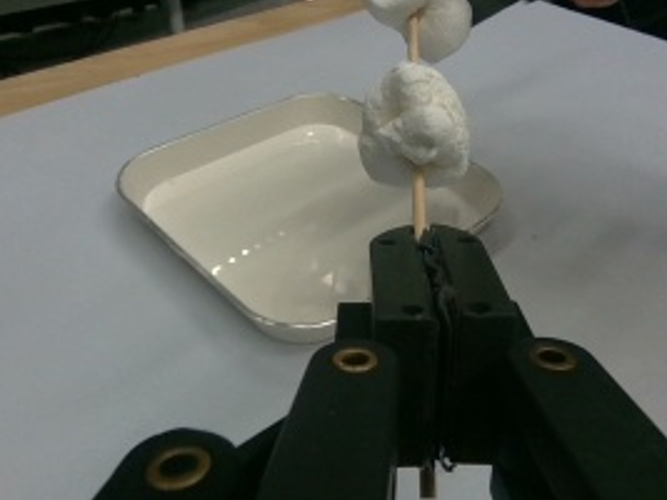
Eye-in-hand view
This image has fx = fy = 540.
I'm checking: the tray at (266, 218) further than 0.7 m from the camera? no
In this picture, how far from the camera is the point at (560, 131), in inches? approximately 13.8 in
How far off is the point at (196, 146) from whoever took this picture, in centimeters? approximately 29.9 cm
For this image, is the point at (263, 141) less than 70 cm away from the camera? yes
